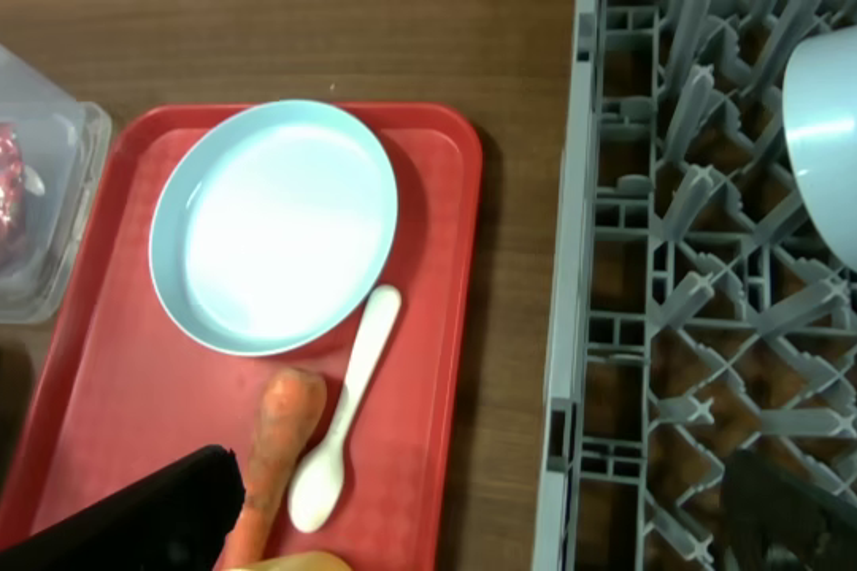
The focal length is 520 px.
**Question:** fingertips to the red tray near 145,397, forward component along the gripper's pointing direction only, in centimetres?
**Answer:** roughly 21.7 centimetres

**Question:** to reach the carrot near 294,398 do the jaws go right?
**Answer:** no

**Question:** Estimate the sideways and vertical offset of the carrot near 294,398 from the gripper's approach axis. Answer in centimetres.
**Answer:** 10.6 centimetres left, 11.1 centimetres down

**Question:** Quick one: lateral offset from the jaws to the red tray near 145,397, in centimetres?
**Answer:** 23.2 centimetres left

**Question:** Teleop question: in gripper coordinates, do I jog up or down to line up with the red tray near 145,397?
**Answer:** down

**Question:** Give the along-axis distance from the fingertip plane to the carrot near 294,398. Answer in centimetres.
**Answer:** roughly 16.9 centimetres

